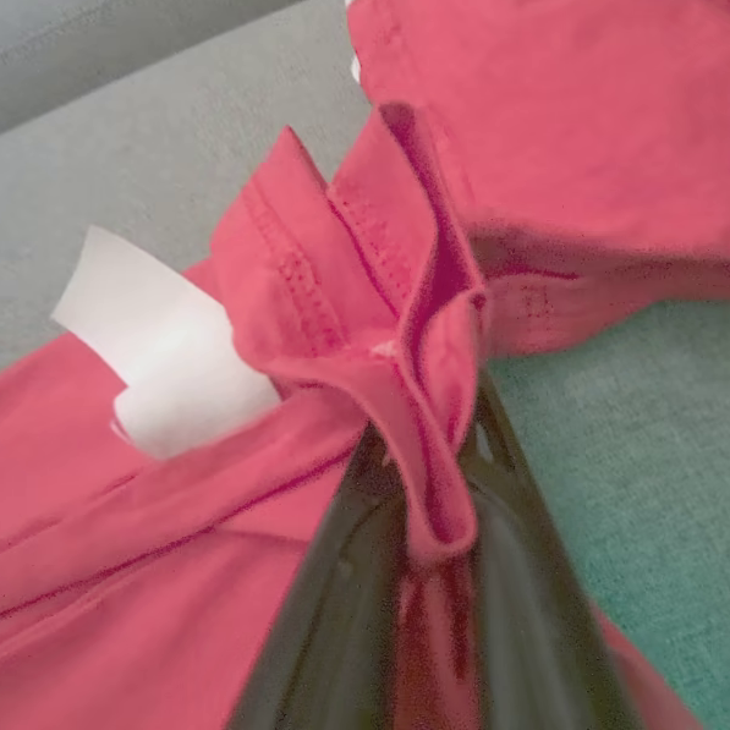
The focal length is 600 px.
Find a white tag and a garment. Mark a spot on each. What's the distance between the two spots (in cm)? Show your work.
White tag: pixel (132, 309), depth: about 13.4 cm
Garment: pixel (616, 169), depth: about 13.9 cm
Offset in the image plane: about 11.4 cm
Depth offset = 13.9 - 13.4 = 0.5 cm
Straight-line distance = sqrt(offset in the image plane^2 + depth offset^2) = sqrt(11.4^2 + 0.5^2) = 11.4 cm
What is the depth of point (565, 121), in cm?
14.8
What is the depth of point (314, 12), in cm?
29.1
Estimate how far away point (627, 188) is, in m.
0.136
